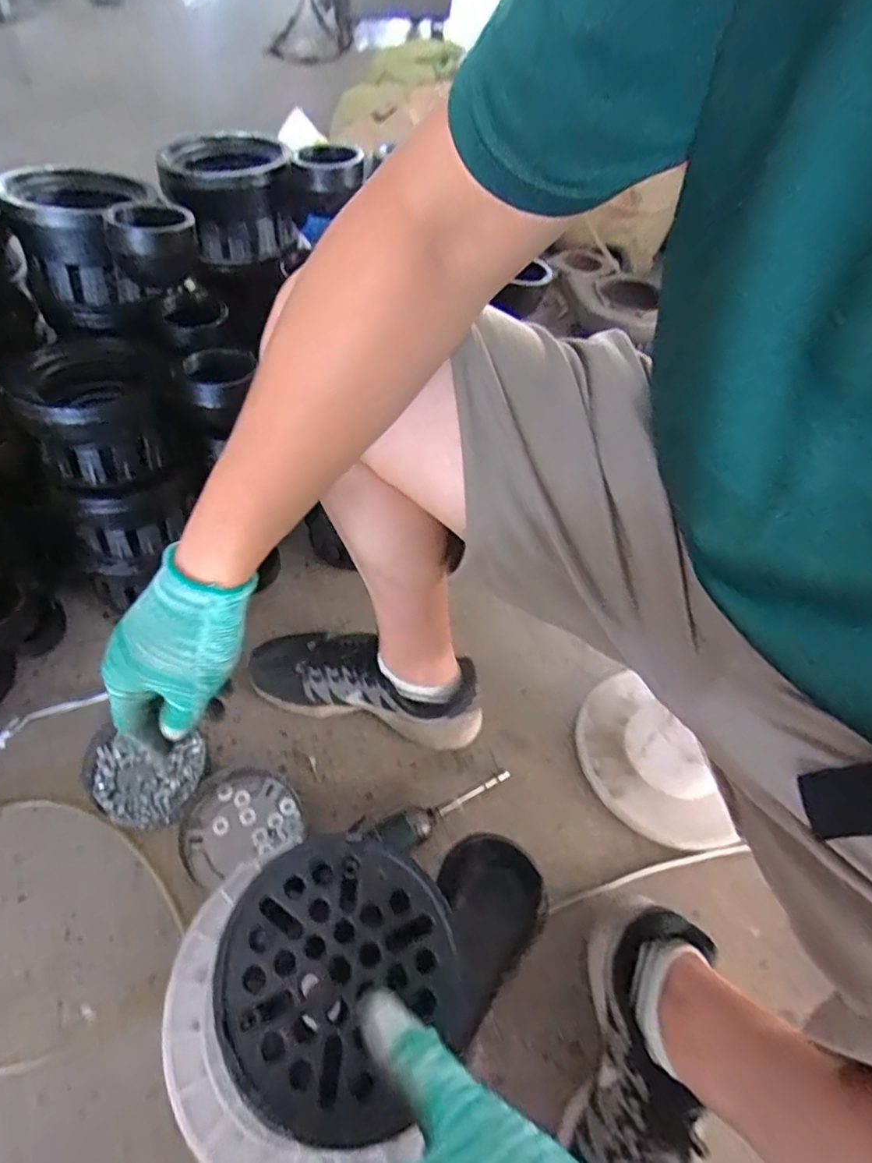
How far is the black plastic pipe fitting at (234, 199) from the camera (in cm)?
65.0
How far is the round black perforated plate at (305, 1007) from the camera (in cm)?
32.1
